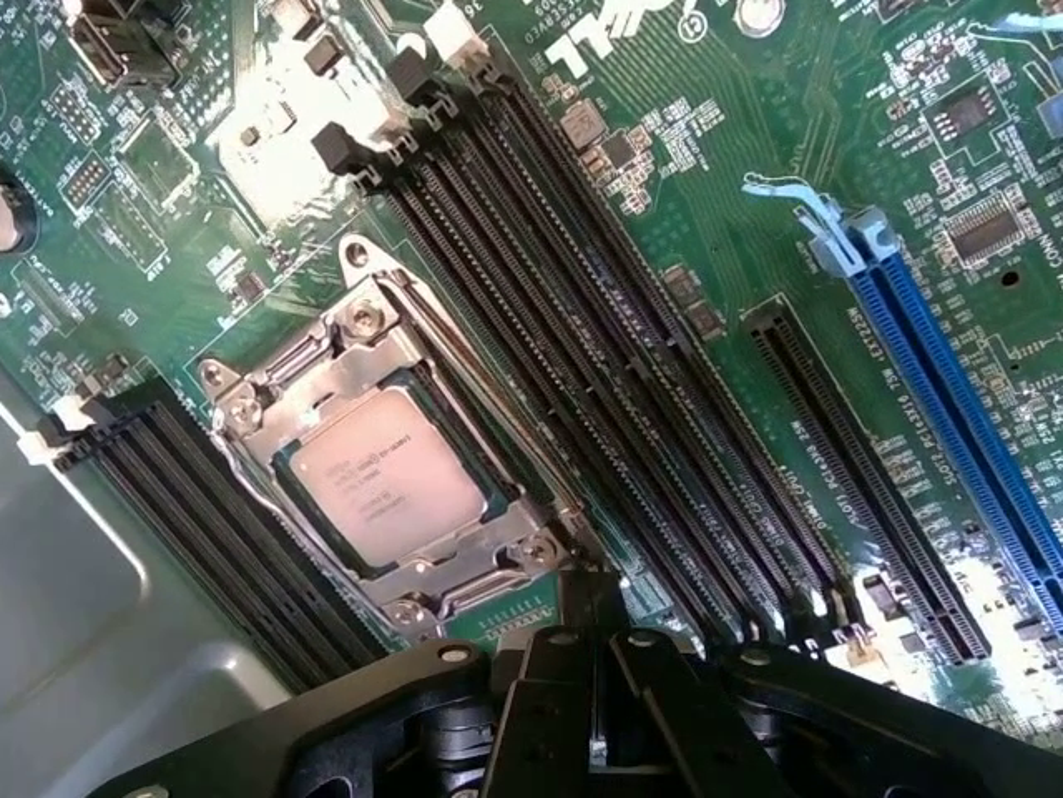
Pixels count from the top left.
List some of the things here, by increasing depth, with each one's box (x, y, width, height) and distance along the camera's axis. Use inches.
blue PCIe slot: [744, 175, 319, 458]; 4.4 in
black PCIe slot: [747, 304, 243, 359]; 5.0 in
black USB port: [70, 13, 108, 75]; 5.1 in
black PCIe slot: [435, 135, 376, 503]; 5.2 in
black PCIe slot: [420, 165, 352, 472]; 5.4 in
black PCIe slot: [482, 75, 378, 548]; 5.4 in
black PCIe slot: [389, 188, 348, 454]; 5.8 in
green motherboard: [0, 0, 1063, 746]; 6.1 in
black RAM slot: [56, 377, 331, 315]; 7.1 in

